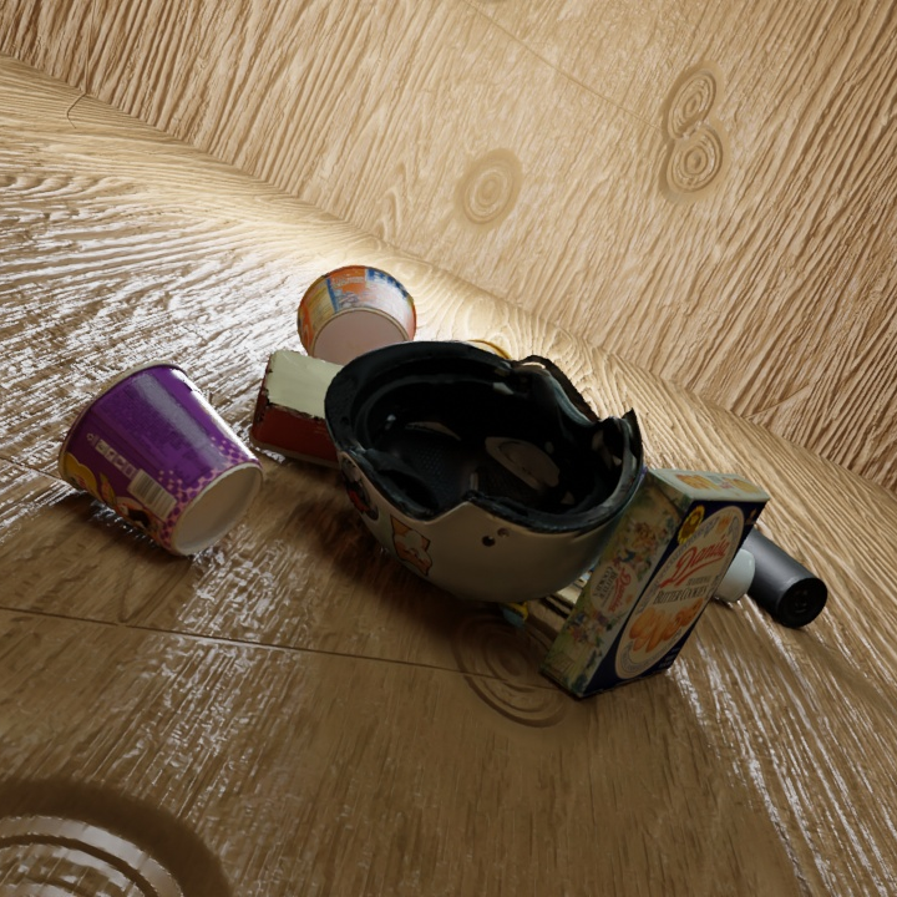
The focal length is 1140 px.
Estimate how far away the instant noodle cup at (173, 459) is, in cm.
77.9
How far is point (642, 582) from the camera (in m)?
0.896
